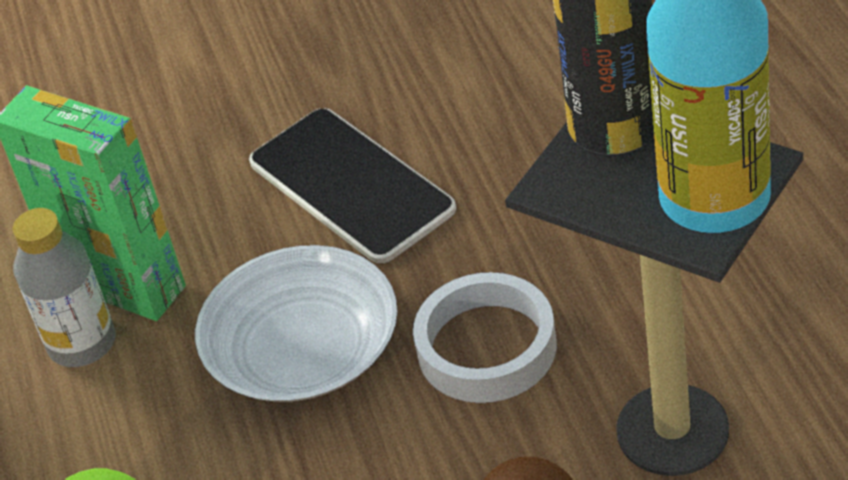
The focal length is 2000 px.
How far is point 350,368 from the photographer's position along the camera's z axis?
4.410 feet

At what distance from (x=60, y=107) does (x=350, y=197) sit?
0.771 ft

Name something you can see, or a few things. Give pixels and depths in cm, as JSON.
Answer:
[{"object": "phone", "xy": [353, 185], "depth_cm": 146.4}, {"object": "bowl", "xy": [296, 323], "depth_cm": 138.3}]

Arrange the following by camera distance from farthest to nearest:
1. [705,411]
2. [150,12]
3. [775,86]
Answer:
[150,12] > [775,86] > [705,411]

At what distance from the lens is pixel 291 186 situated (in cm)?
147.2

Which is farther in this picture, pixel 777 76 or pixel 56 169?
pixel 777 76

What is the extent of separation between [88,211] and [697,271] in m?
0.469

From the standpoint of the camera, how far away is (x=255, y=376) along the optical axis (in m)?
1.353

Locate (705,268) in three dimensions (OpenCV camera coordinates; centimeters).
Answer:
(14.9, 1.5, 106.0)

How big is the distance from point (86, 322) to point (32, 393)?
0.065 meters

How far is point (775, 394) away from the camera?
4.231 ft

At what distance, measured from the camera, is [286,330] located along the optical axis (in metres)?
1.380

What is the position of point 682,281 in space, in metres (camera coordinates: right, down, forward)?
(0.177, 0.028, 1.367)

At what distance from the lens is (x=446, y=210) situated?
4.702 ft

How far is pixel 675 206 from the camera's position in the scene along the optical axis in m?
1.076

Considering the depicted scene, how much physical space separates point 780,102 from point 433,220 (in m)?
0.274

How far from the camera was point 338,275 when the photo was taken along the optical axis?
1.393 metres

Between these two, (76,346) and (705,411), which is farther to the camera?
(76,346)
